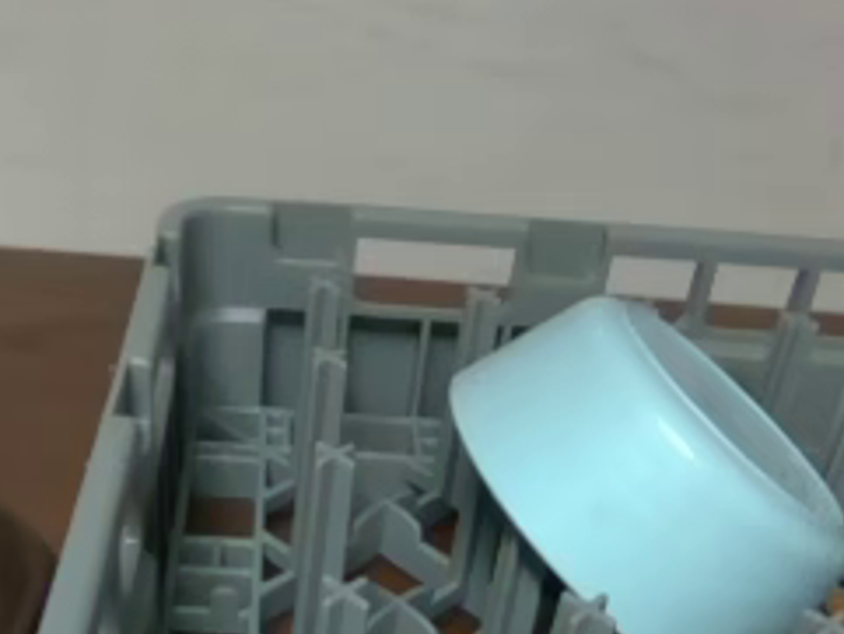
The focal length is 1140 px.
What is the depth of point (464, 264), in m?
0.43
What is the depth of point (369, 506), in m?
0.41
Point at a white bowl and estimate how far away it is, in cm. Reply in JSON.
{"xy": [660, 492], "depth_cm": 27.2}
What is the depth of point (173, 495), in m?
0.37
